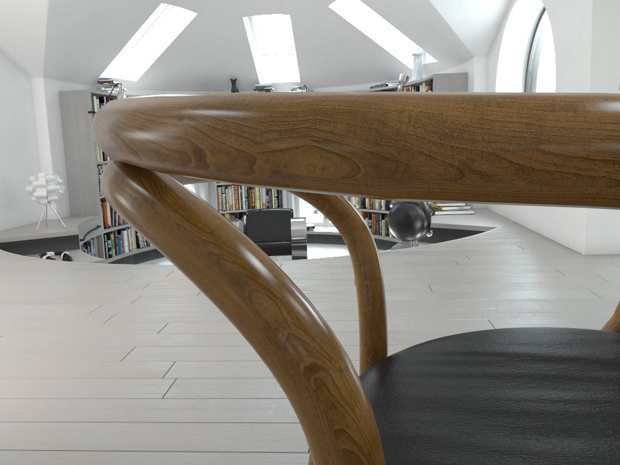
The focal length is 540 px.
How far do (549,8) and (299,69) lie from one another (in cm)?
413

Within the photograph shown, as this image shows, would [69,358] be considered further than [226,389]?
Yes

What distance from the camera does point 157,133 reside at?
20cm

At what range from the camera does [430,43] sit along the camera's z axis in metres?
5.62

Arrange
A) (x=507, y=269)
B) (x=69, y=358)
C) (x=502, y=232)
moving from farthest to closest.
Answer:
(x=502, y=232), (x=507, y=269), (x=69, y=358)

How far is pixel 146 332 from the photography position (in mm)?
2073

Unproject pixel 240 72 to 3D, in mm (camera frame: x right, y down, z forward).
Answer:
(-942, -1950, 7294)

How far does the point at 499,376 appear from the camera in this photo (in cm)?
47

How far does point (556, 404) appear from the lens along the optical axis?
419 millimetres

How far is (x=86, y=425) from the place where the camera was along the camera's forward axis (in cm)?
139

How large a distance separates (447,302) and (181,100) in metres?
2.25

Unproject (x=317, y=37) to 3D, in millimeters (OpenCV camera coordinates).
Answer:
(94, -2207, 6634)

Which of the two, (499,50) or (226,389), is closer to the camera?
(226,389)

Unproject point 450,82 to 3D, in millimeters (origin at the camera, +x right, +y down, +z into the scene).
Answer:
(1436, -1371, 5475)

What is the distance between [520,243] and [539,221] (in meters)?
0.45

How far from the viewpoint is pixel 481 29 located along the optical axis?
15.6ft

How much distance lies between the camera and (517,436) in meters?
0.38

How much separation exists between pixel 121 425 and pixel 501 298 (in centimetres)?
164

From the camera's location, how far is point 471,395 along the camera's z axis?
1.44 feet

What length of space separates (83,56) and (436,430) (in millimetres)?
6103

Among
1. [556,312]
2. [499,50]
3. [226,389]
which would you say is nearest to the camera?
[226,389]

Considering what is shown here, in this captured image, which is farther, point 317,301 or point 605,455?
point 317,301

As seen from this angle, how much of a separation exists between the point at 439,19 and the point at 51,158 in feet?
13.5
